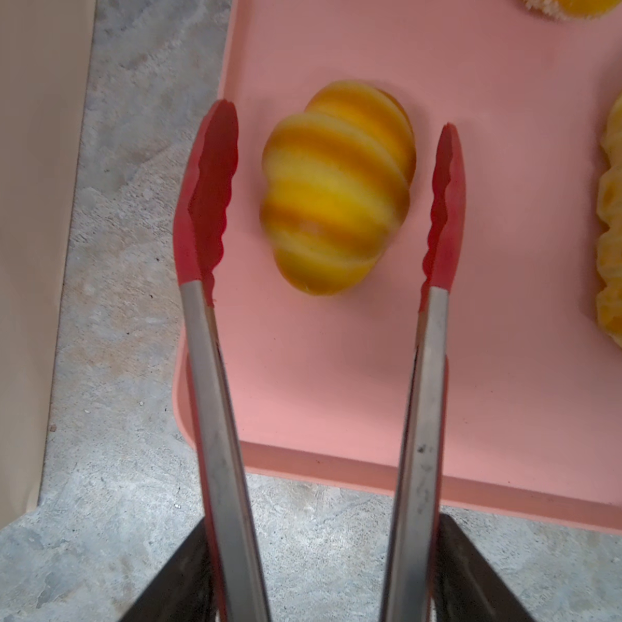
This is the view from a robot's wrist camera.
In a list sorted by increasing x-coordinate, would an object exactly at the image centre come after or before the pink tray at (517, 377)?
=> Before
When the pink tray at (517, 377) is dragged toward the photo's centre, which side of it leads, left or right?
=> Left
